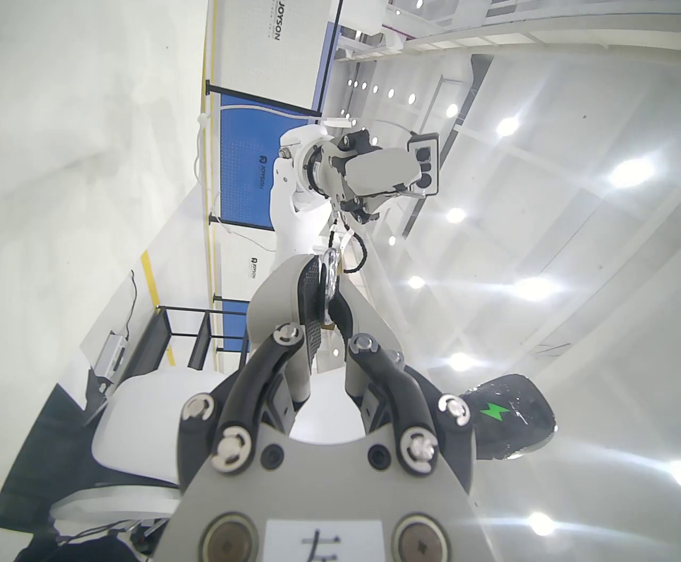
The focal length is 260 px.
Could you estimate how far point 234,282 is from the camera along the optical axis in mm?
3959

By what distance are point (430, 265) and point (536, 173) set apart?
3.186 meters

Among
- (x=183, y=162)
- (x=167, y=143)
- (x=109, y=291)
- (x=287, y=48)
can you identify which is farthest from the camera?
(x=287, y=48)

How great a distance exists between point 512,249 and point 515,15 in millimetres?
4887

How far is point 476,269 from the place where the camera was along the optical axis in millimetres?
6059

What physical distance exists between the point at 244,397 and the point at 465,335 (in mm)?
6978

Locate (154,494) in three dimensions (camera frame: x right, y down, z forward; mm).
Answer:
(-269, 324, 358)

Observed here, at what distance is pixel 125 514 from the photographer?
1.213 feet

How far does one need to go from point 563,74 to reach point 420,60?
454.7cm

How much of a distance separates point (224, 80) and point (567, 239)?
609.2cm

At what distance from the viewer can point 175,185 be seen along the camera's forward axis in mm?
453

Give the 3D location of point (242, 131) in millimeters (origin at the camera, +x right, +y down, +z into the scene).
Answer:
(-926, -1560, 2614)

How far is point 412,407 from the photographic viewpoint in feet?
0.234

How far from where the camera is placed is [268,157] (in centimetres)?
279.0

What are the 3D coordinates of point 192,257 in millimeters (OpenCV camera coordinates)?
(-1521, -253, 2766)

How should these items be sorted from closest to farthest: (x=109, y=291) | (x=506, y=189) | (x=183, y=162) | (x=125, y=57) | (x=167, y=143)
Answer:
(x=125, y=57) → (x=109, y=291) → (x=167, y=143) → (x=183, y=162) → (x=506, y=189)

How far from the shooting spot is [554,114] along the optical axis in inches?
187.59

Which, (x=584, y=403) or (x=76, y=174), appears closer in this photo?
(x=76, y=174)

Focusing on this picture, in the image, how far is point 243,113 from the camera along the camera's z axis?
251.0 centimetres

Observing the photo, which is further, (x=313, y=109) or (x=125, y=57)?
(x=313, y=109)

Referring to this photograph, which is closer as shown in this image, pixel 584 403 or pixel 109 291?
pixel 109 291

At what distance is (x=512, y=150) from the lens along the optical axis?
551.9 centimetres

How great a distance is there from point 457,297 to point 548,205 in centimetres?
273.7
